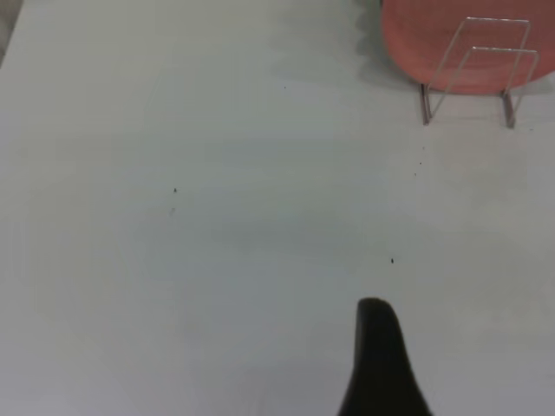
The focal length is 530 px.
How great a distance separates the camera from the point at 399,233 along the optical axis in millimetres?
486

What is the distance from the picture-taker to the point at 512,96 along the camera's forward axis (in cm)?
55.0

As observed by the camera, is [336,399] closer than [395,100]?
Yes

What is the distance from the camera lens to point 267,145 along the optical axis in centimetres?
53.0

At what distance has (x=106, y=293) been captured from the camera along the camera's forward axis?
18.44 inches

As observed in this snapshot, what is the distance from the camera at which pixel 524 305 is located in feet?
1.49

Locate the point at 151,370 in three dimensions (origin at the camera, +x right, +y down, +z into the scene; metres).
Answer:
(-0.108, 0.129, 0.439)

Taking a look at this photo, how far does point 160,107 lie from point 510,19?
0.35m

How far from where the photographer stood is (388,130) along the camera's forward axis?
0.54 m

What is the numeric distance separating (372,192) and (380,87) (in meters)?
0.12

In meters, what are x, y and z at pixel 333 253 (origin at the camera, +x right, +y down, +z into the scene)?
(0.045, 0.035, 0.479)

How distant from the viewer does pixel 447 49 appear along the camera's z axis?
511 mm

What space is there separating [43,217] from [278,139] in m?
0.23

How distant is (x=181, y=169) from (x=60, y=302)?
6.42 inches

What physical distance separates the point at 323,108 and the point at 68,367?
1.108 ft

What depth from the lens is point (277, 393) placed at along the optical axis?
429 millimetres

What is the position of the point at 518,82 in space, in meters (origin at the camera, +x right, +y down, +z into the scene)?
(0.236, -0.132, 0.539)

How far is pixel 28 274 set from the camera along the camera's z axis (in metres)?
0.48

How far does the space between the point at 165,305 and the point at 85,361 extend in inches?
3.04
